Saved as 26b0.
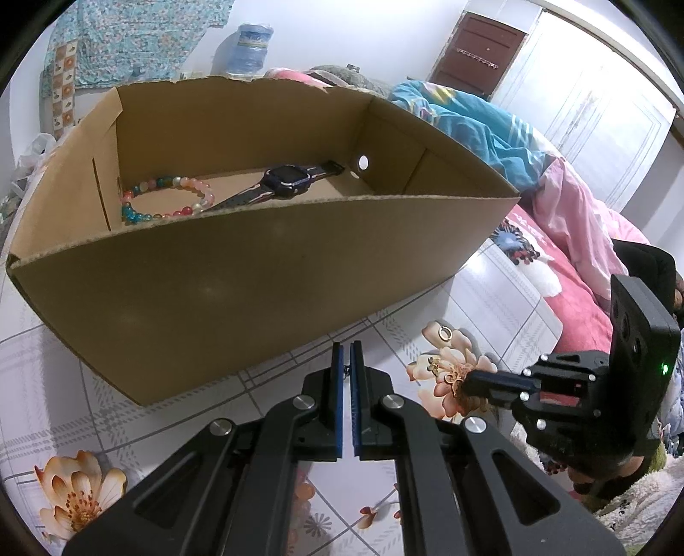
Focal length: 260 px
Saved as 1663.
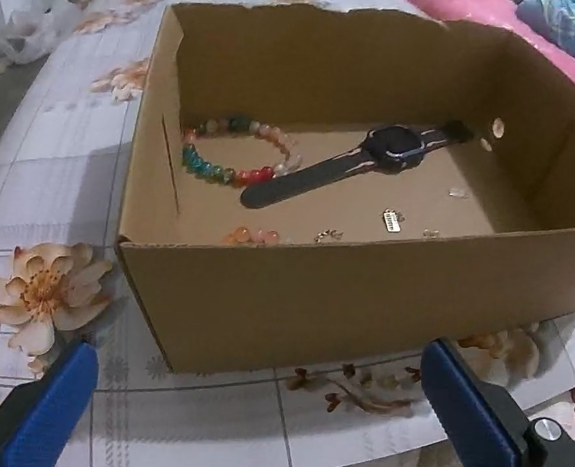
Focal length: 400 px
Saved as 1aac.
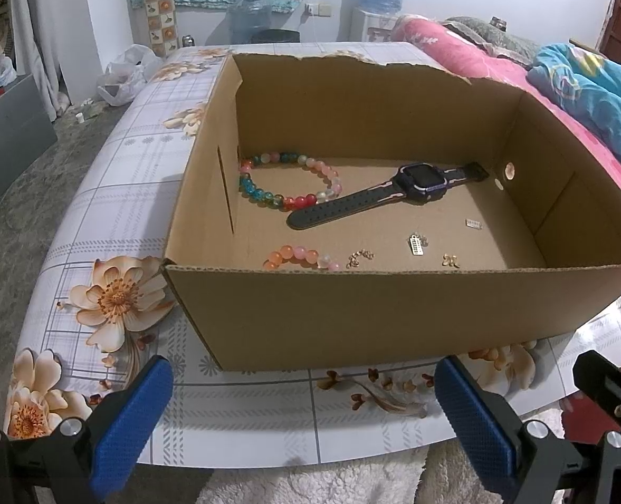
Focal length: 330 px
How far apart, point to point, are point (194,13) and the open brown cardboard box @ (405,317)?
222.6 centimetres.
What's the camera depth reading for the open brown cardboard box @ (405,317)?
13.2 centimetres.
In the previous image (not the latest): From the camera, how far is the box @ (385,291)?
14.8 centimetres.
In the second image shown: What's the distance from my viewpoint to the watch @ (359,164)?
30.4 centimetres.
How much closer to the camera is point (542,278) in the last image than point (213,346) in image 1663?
6.1 centimetres.
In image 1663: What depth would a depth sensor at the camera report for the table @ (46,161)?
29.0 centimetres.
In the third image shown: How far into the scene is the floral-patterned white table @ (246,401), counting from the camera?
17.6 centimetres.
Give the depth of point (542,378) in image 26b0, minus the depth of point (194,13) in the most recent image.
-139.5 centimetres.
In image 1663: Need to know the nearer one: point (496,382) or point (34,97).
Point (496,382).
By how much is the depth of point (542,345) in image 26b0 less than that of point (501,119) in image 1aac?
5.1 centimetres.
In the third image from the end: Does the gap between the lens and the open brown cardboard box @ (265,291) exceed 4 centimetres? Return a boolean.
True
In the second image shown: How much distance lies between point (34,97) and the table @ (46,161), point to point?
12.7 centimetres.
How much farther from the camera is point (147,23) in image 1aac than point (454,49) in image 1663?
114.8 centimetres.
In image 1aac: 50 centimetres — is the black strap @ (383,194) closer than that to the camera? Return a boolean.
True
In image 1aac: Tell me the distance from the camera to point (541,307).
14.1 centimetres.
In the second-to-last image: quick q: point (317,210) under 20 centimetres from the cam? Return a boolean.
False
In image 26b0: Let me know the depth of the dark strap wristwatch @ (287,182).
24.2 centimetres.
